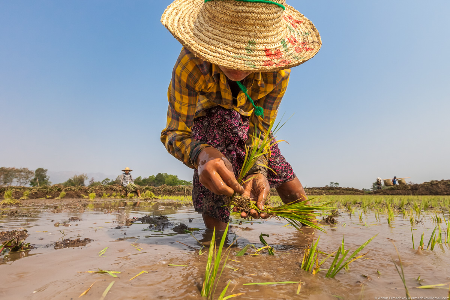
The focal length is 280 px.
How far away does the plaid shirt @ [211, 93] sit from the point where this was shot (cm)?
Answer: Roughly 86.4 cm from the viewpoint.
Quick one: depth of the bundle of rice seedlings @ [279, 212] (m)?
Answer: It's 0.694 m away.
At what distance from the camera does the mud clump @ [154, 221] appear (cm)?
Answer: 114.8 cm, roughly.
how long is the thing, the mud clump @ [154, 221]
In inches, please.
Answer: I'd say 7.5 in.
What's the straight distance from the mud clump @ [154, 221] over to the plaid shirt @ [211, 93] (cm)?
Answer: That's roughly 60.6 cm.
